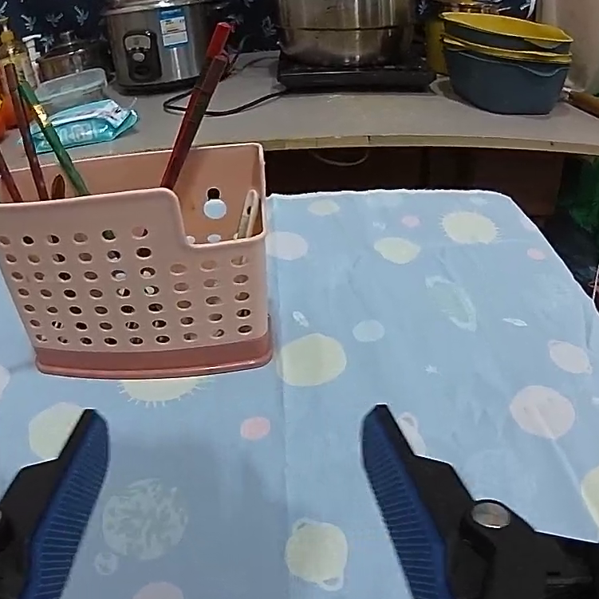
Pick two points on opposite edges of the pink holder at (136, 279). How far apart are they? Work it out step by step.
Real span ≈ 16.0 cm
Opposite edges: (117, 155), (137, 378)
Span in pixels = √((137 − 117)² + (378 − 155)²) = 224 px
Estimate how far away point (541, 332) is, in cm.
33.9
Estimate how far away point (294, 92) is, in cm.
82.0
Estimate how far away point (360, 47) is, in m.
0.76
